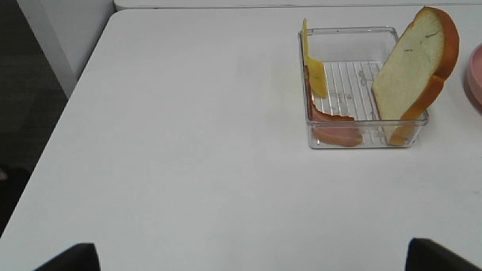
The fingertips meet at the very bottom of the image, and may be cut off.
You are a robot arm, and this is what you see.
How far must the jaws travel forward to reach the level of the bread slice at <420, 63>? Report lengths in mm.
329 millimetres
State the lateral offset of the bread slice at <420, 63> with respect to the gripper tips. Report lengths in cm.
18.5 centimetres to the right
